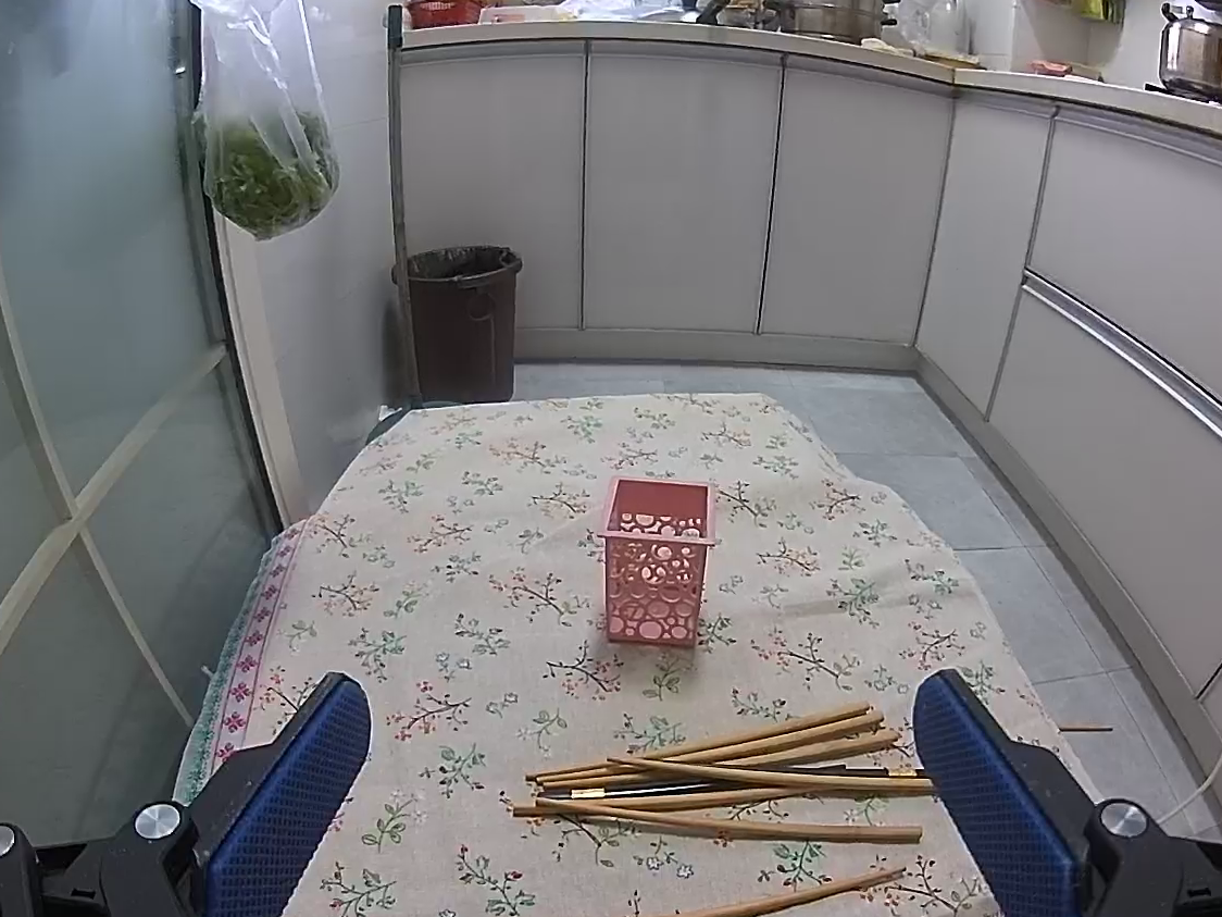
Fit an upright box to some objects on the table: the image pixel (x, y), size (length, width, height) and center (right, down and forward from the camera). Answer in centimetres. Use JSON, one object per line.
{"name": "pink plastic basket", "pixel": [655, 532], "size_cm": [8.7, 8.1, 10.3], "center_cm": [3.5, 7.9, 51.2]}

